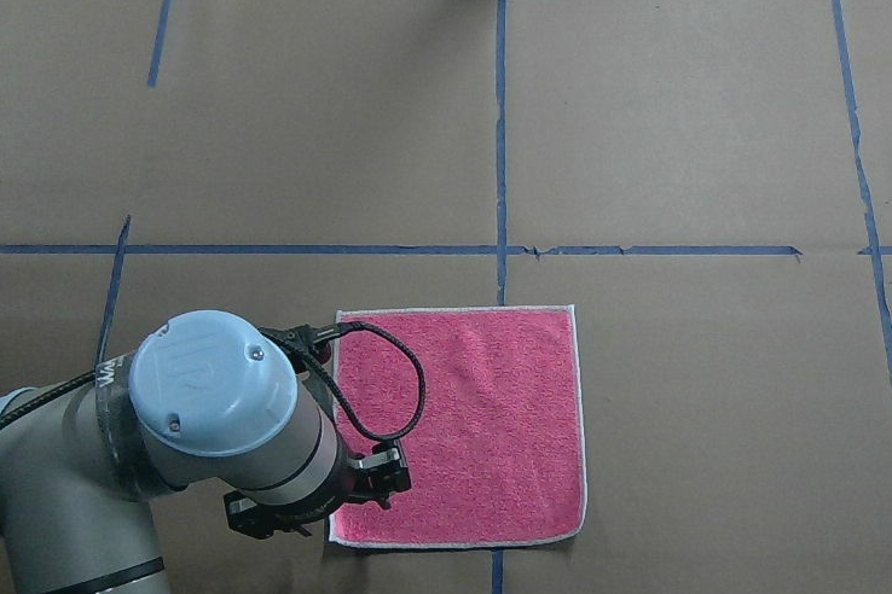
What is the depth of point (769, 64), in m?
0.983
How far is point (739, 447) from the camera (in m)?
0.823
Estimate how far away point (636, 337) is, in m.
0.863
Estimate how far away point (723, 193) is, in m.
0.929
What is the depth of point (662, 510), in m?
0.801
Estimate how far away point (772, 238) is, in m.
0.904
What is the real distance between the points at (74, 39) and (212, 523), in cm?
60.7
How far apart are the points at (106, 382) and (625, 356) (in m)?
0.516
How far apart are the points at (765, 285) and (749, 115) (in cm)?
21.6
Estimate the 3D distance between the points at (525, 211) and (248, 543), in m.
0.439
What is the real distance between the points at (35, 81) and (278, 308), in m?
0.420
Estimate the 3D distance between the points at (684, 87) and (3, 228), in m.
0.764
